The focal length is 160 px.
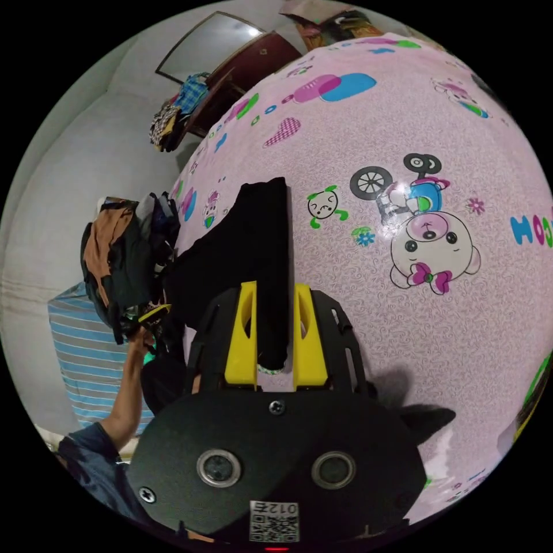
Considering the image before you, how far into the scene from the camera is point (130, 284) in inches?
22.06

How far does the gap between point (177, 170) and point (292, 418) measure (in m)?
3.25

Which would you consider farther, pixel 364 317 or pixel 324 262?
pixel 324 262

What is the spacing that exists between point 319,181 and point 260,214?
0.13m

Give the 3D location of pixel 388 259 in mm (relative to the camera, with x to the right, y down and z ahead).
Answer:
(139, -28, 170)

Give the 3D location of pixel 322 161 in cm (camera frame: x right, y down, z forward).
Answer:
(8.4, -21.2, 23.1)

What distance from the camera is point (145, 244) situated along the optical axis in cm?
59.7

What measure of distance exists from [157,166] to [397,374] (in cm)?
329.3

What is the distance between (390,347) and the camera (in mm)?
160

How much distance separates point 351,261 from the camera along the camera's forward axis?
203 mm

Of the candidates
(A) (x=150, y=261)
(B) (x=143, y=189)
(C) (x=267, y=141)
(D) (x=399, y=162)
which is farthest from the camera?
(B) (x=143, y=189)

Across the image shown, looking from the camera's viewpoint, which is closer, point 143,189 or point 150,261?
point 150,261

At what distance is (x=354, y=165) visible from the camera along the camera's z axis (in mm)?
196

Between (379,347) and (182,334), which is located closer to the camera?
(379,347)

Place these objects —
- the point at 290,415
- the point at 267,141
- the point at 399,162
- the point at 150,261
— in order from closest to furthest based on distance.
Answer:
the point at 290,415 < the point at 399,162 < the point at 267,141 < the point at 150,261

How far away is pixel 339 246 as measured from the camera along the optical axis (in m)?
0.21

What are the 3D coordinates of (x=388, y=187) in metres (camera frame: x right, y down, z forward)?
(0.153, -0.128, 0.166)

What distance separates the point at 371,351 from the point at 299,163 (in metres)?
0.34

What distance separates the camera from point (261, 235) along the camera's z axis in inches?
11.36

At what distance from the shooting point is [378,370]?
6.51 inches

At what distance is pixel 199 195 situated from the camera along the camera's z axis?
0.60 meters

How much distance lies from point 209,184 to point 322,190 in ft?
1.63

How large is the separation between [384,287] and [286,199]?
219 mm
